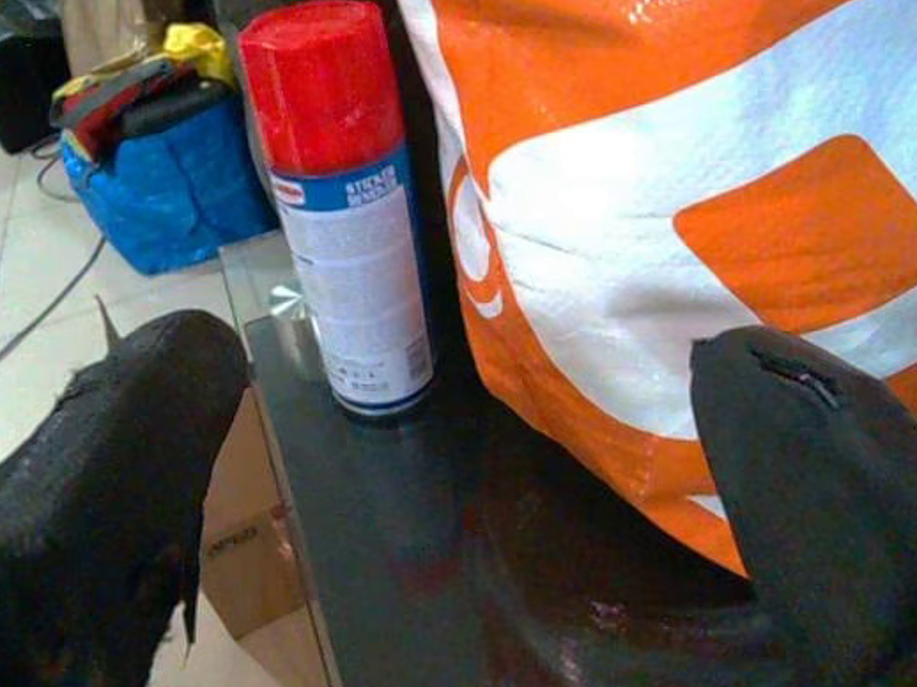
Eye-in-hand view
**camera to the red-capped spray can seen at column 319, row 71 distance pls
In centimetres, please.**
Approximately 25.5 centimetres

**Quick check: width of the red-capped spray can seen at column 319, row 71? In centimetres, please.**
Approximately 5.6 centimetres

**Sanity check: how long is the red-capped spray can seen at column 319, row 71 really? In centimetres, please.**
Approximately 18.8 centimetres

